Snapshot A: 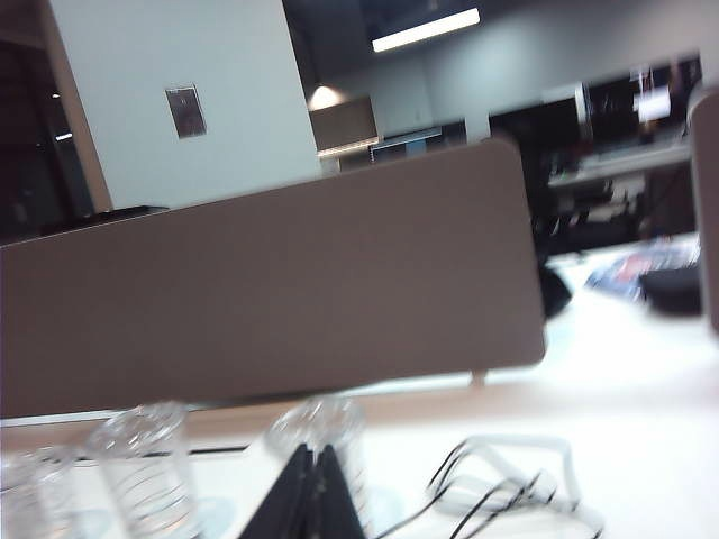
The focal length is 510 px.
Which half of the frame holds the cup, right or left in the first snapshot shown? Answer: left
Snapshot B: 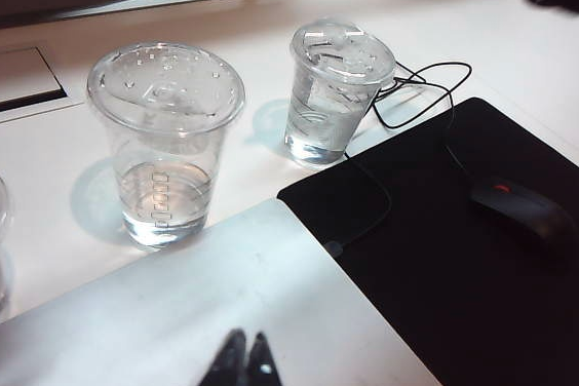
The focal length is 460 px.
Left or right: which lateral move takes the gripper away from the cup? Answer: right
